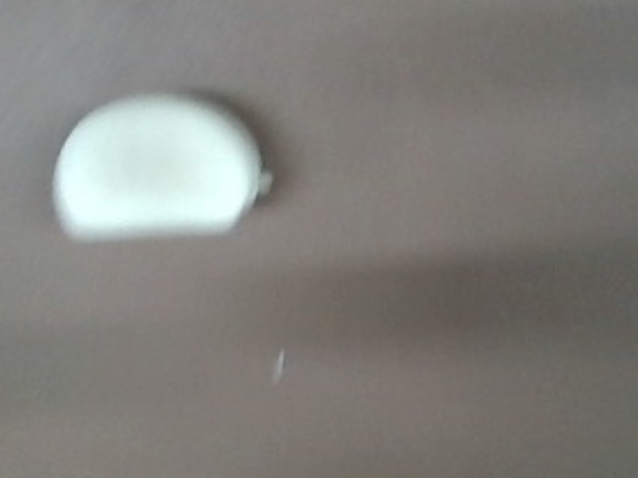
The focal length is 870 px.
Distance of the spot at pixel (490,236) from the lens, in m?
0.295 metres

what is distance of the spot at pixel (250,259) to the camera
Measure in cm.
30.0 centimetres

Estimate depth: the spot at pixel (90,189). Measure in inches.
10.5 inches

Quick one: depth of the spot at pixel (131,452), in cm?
31.5 centimetres

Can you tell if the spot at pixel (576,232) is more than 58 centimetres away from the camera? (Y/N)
N

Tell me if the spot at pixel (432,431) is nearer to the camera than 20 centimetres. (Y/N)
N

